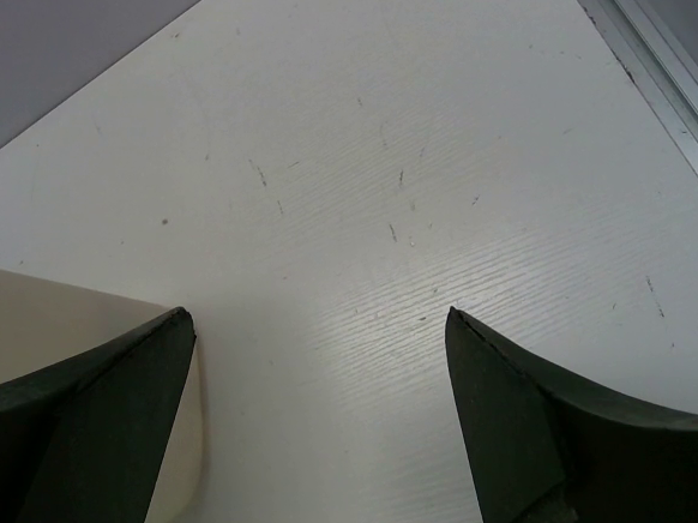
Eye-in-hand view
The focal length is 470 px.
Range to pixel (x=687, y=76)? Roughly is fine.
312 millimeters

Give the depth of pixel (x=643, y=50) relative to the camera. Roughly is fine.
322 millimeters

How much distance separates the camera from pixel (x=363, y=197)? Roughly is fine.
372 millimeters

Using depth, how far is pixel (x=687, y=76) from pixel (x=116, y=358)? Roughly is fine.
374 millimeters

